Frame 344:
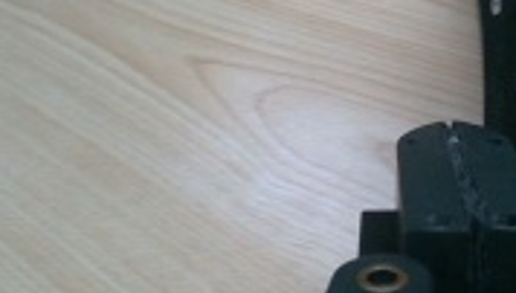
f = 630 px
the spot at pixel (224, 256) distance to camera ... 169 mm
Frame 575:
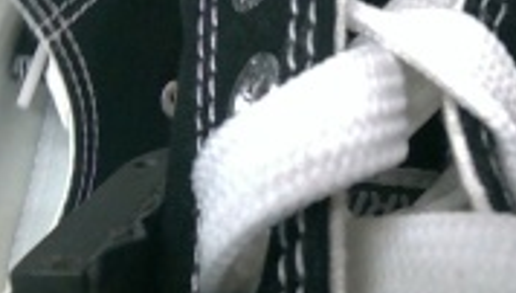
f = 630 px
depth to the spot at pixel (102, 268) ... 66 mm
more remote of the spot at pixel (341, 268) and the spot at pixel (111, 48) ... the spot at pixel (111, 48)
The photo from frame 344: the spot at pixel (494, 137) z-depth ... 94 mm
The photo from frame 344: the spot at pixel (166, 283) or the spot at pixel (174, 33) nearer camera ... the spot at pixel (166, 283)
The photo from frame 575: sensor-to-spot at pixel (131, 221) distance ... 73 mm
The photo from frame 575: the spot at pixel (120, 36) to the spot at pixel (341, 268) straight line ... 104 mm
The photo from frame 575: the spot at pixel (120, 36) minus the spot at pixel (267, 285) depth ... 87 mm
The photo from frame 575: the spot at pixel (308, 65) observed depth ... 60 mm
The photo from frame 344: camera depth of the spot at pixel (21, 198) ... 202 mm
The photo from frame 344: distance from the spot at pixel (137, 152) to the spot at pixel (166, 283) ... 45 mm
